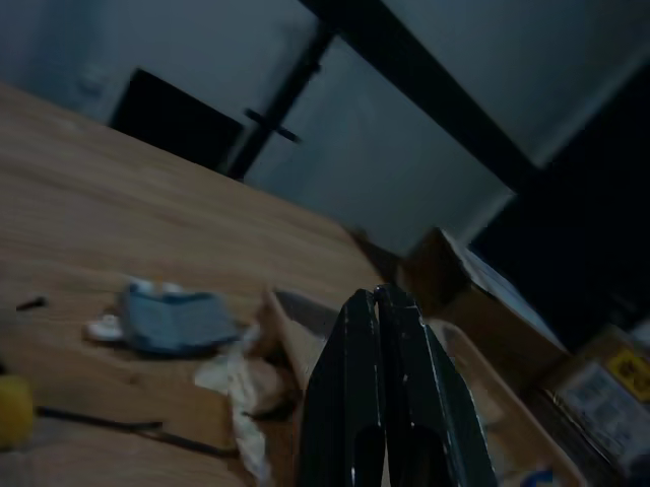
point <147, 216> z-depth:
409 mm
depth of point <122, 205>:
397 mm
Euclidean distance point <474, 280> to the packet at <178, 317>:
447 mm
